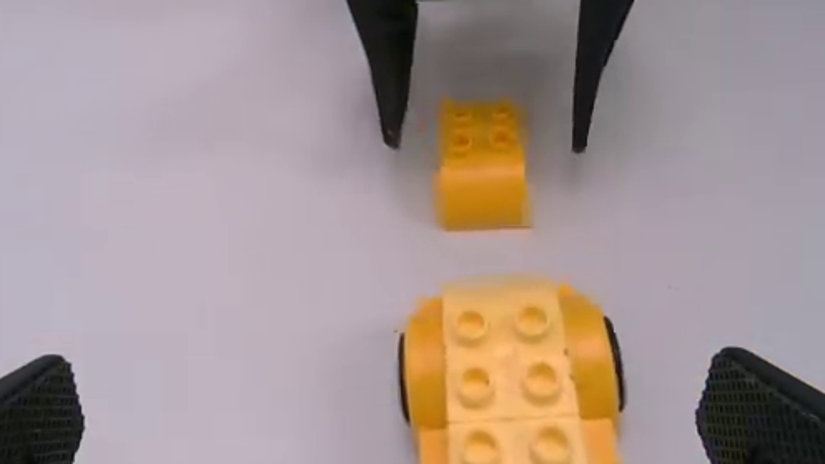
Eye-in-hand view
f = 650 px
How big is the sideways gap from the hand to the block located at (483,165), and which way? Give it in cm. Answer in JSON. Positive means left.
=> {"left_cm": -3.4}
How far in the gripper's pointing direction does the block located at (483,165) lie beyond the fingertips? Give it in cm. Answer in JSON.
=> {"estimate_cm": 13.9}
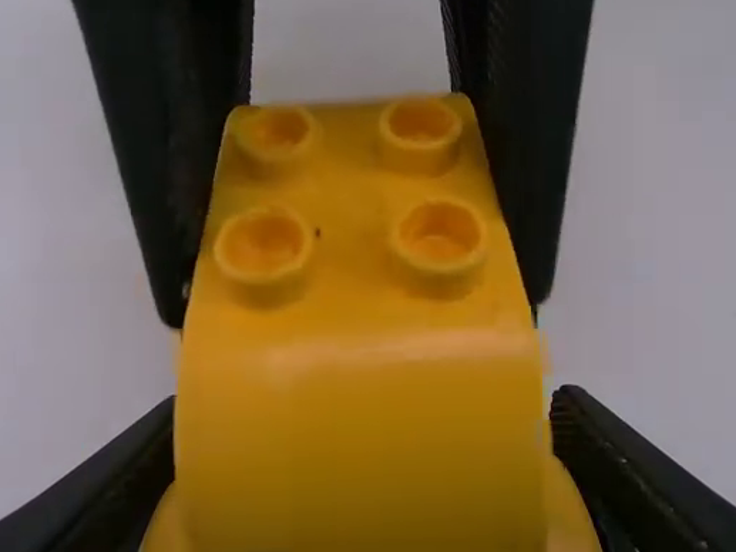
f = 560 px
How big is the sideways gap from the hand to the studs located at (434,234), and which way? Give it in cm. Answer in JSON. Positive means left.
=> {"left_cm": -0.6}
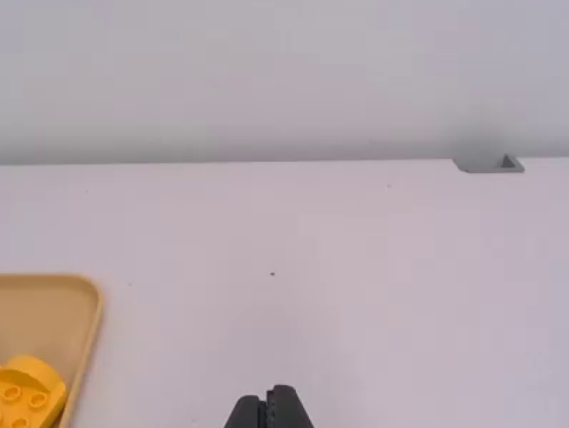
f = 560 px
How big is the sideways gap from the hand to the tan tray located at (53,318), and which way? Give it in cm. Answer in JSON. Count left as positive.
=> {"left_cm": 14.2}
